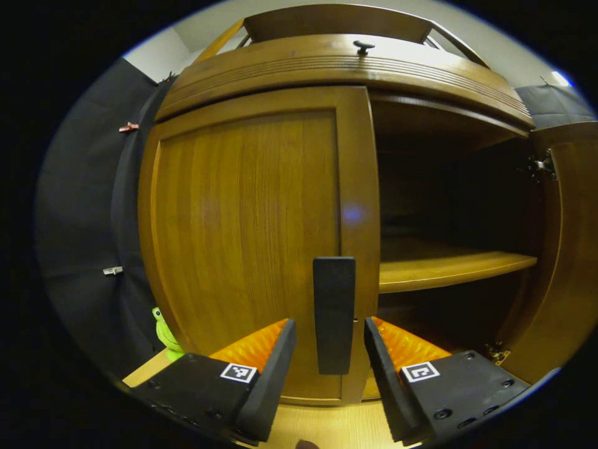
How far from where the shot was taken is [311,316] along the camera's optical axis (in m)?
0.174

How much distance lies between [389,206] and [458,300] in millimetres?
332

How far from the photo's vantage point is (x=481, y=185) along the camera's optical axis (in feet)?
0.853

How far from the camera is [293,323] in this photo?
129mm

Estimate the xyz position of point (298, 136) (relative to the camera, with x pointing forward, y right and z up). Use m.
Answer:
(0.161, -0.003, 0.087)

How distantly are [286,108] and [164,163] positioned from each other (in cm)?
15.5

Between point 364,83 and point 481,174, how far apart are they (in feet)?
1.017

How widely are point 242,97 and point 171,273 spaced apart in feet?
0.771

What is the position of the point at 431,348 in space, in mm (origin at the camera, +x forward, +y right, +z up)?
(68, 68, -77)

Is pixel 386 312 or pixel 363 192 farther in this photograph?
pixel 386 312

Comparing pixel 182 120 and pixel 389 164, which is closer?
pixel 182 120

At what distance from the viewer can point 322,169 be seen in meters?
0.160

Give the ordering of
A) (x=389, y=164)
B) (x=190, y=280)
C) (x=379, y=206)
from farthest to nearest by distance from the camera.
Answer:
(x=389, y=164) > (x=190, y=280) > (x=379, y=206)

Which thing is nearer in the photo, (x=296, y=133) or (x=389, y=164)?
(x=296, y=133)

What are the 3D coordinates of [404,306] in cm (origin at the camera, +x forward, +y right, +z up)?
(48.2, 30.4, -27.8)

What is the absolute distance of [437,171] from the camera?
17.37 inches

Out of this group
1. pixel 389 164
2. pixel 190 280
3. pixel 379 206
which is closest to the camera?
pixel 379 206

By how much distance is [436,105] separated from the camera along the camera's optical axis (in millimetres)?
141

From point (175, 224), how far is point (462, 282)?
12.23 inches

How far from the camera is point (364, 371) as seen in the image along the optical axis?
167 millimetres

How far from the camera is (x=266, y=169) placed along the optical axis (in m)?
0.169

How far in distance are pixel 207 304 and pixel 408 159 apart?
22.46 inches

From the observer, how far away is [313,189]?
164 millimetres
